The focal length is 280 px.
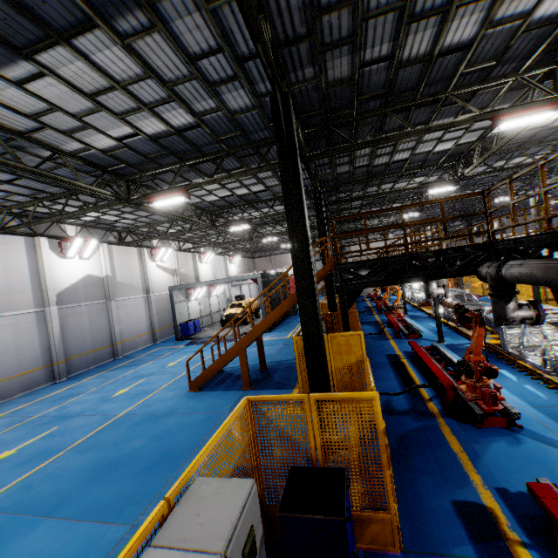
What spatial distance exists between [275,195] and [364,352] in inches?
492

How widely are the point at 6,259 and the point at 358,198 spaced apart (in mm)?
18914

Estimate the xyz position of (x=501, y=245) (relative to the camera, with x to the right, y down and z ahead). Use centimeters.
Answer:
(543, -82, 680)

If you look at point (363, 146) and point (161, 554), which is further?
point (363, 146)

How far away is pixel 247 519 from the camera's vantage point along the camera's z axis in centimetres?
230

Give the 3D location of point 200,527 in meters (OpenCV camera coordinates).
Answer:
(-0.61, 1.92, 2.15)

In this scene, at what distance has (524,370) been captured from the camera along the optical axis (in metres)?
8.86

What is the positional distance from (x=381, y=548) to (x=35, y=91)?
1128 cm

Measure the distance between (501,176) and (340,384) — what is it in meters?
22.2

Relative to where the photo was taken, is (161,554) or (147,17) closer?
(161,554)

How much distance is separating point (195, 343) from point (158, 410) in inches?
428

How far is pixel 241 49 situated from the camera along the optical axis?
245 inches

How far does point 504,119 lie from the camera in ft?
27.0

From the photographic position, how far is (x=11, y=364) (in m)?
13.4

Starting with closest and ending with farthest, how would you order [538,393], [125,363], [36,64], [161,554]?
[161,554] < [36,64] < [538,393] < [125,363]

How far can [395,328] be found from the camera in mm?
15133

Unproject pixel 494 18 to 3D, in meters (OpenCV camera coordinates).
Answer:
(4.90, -5.91, 6.34)

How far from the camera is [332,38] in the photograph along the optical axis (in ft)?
20.6

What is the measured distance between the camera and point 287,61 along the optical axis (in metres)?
6.76

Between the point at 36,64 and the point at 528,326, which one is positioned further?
the point at 528,326

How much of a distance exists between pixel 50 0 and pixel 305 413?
796 cm

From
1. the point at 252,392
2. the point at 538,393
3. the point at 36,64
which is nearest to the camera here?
the point at 36,64

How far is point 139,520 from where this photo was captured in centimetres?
506
